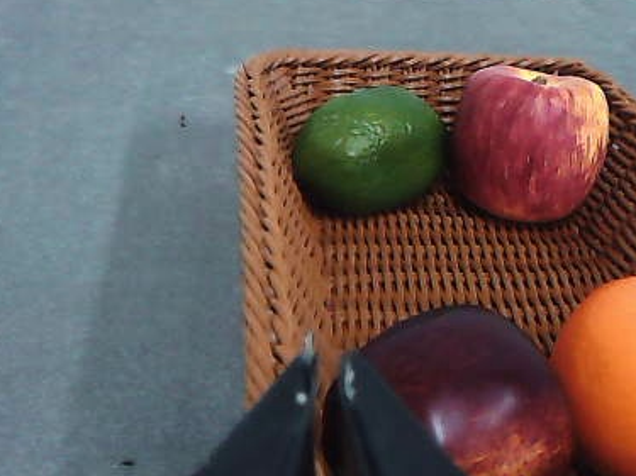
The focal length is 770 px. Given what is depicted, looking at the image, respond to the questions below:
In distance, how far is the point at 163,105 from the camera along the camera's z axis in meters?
0.485

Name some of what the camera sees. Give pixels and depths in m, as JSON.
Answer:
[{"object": "apple", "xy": [531, 143], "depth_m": 0.332}, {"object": "green citrus", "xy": [368, 149], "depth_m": 0.337}, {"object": "purple fruit", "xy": [470, 404], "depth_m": 0.200}]

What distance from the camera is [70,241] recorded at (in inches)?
14.19

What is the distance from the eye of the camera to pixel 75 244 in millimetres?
358

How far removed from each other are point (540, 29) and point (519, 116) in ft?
1.177

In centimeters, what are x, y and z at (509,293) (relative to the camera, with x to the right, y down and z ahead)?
(8.2, 2.4, 32.9)

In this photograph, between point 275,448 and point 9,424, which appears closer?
point 275,448

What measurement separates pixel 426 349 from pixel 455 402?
1.7 cm

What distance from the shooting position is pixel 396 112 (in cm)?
34.8

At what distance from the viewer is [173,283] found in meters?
0.340

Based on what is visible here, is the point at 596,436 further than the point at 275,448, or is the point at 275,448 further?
the point at 596,436

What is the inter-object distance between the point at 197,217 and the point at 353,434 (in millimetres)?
292

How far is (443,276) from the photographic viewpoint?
33.6 cm

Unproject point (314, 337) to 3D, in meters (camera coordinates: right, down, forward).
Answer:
(-0.001, 0.035, 0.270)

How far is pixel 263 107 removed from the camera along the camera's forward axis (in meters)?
0.343

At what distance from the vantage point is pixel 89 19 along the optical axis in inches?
23.67

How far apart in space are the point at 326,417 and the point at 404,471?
83mm

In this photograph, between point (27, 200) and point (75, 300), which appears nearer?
point (75, 300)
